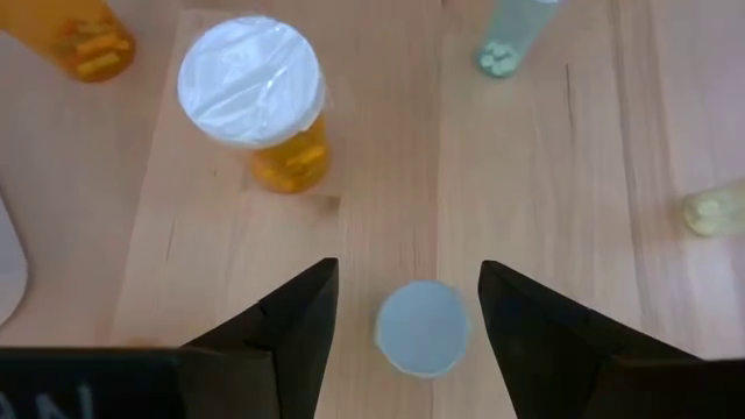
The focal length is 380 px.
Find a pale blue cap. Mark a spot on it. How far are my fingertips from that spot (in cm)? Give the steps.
Where the fingertips would meet: at (410, 279), depth ≈ 11.0 cm
Pale blue cap: at (424, 328), depth ≈ 10.8 cm
Ahead = object depth − fingertip depth = 10.8 − 11.0 = -0.2 cm
Right of the fingertips ≈ 0.4 cm
Down from the fingertips ≈ 1.4 cm
Total distance = √(ahead² + right² + down²) = √((-0.2)² + 0.4² + 1.4²) = 1.5 cm
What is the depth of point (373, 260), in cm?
17.4
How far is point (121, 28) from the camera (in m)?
0.187
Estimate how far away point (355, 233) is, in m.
0.177
